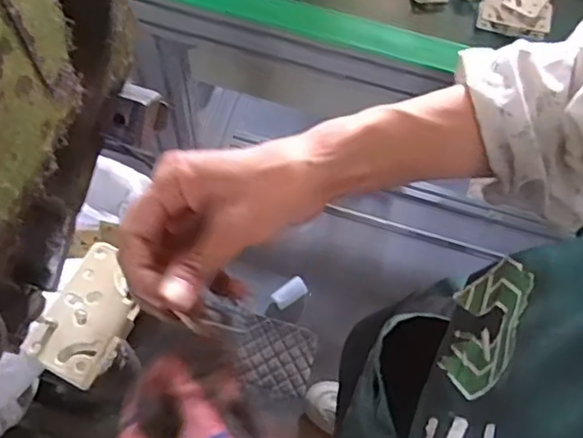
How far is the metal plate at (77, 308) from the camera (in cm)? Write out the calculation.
Edges: (113, 245), (47, 373)
True size ≈ 8.4 cm
Apparent size = √((113 - 47)² + (373 - 245)²) = 144 px
Focal length ≈ 610 px
Distance from the camera = focal length · true size / apparent size = 610 · 8.4 / 144 = 35.6 cm
